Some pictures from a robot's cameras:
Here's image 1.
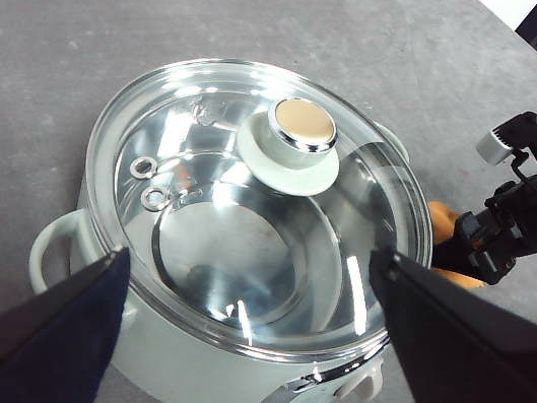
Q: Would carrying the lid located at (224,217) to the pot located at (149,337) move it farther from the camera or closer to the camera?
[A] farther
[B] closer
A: [B] closer
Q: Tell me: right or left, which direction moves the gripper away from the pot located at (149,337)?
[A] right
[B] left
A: [A] right
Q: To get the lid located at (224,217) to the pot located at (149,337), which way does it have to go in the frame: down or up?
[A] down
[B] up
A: [A] down
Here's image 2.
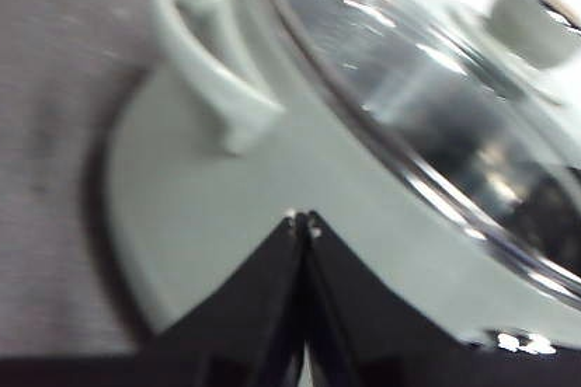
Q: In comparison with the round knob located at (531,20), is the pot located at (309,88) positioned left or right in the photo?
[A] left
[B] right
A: [A] left
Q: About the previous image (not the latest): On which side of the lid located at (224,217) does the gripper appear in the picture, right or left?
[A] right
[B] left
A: [A] right
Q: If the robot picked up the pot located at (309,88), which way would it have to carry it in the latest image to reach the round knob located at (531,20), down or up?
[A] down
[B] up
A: [B] up
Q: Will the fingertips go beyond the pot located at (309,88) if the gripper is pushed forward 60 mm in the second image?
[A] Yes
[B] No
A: [B] No
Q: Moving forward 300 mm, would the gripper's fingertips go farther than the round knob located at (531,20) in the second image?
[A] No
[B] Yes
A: [B] Yes
